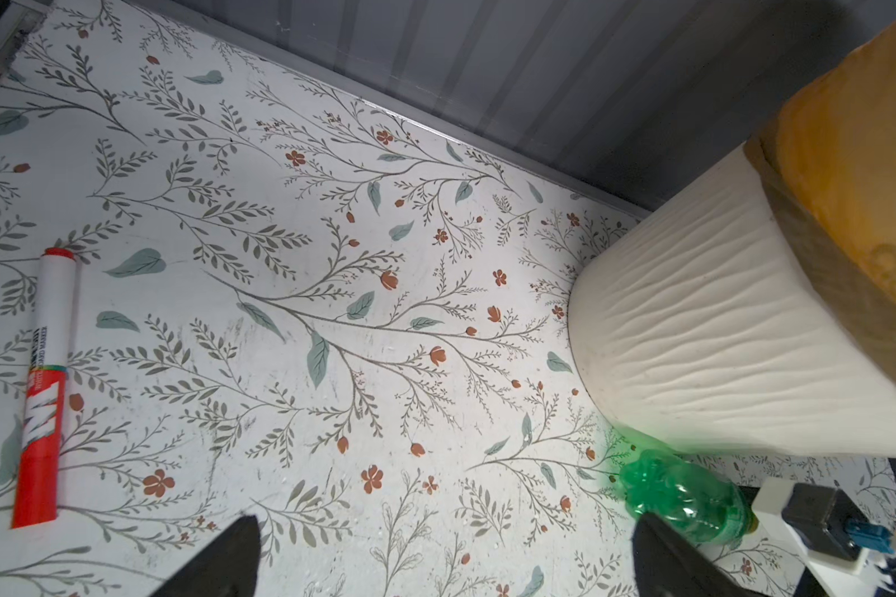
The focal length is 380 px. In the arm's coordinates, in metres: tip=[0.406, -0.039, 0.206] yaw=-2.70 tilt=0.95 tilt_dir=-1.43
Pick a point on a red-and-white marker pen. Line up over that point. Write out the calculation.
Red-and-white marker pen: at (43, 412)
Going straight down, the gripper lands at: (331, 515)
Error right in the picture ≈ -0.157 m
Error up in the picture ≈ 0.050 m
Picture right, in the arm's axes = (cos(yaw), sin(yaw)) = (cos(-2.70), sin(-2.70)) = (-0.904, -0.427)
Picture up, in the arm's axes = (-sin(yaw), cos(yaw)) = (0.427, -0.904)
Move = error right × picture right + error up × picture up = -0.157 × (-0.904, -0.427) + 0.050 × (0.427, -0.904) = (0.163, 0.022) m
New position = tip + move = (0.406, -0.039) + (0.163, 0.022) = (0.569, -0.017) m
Length of the move = √(0.163² + 0.022²) = 0.164 m
Lined up before the move (within 0.02 m)? 0.164 ≥ 0.02, so no
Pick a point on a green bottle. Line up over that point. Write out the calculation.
Green bottle: at (670, 487)
Going straight down, the gripper lands at: (331, 515)
Error right in the picture ≈ 0.277 m
Error up in the picture ≈ 0.017 m
Picture right, in the arm's axes = (cos(yaw), sin(yaw)) = (cos(-2.70), sin(-2.70)) = (-0.904, -0.427)
Picture up, in the arm's axes = (-sin(yaw), cos(yaw)) = (0.427, -0.904)
Move = error right × picture right + error up × picture up = 0.277 × (-0.904, -0.427) + 0.017 × (0.427, -0.904) = (-0.243, -0.134) m
New position = tip + move = (0.406, -0.039) + (-0.243, -0.134) = (0.163, -0.173) m
Length of the move = √((-0.243)² + (-0.134)²) = 0.277 m
Lined up before the move (within 0.02 m)? 0.277 ≥ 0.02, so no
